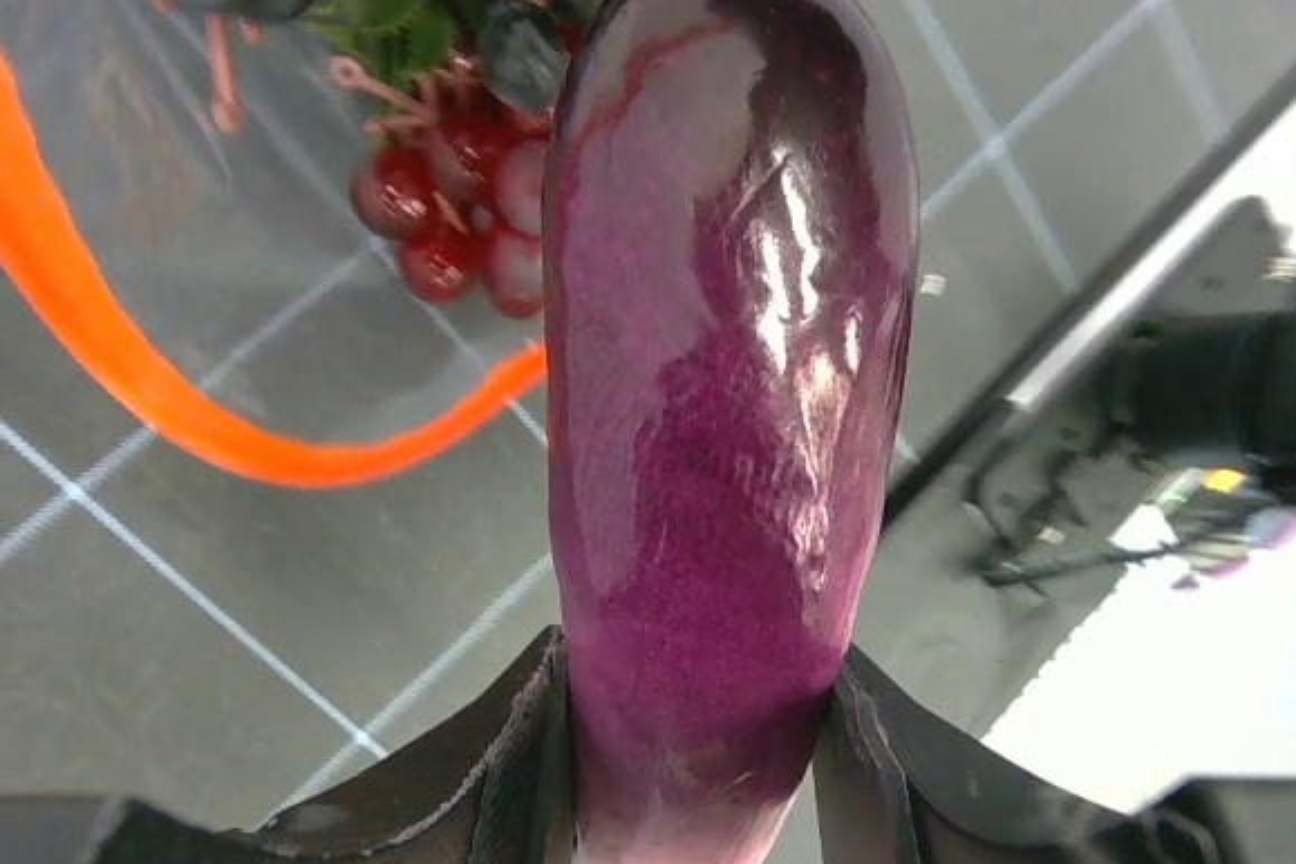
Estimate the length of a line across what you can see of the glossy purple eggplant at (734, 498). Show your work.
Physical span ~ 3.9 cm
Edges: (549, 498), (883, 498)
Span in the image = 883 - 549 = 334 px
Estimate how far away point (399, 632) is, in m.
0.279
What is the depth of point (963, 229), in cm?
33.8
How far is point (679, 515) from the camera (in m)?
0.096
